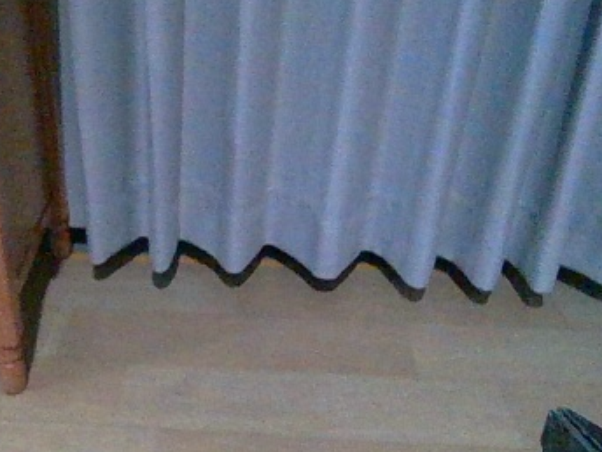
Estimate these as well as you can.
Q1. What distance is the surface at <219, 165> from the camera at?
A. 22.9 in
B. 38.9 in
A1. B.

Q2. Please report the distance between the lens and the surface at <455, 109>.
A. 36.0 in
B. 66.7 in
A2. A.

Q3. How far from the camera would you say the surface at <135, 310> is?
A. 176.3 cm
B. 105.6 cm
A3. B.

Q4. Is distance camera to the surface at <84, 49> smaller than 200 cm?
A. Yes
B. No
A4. A.

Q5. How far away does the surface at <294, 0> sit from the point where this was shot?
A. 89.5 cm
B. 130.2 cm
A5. A.

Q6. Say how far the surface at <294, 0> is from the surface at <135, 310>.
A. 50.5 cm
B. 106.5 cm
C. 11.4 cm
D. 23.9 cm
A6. A.

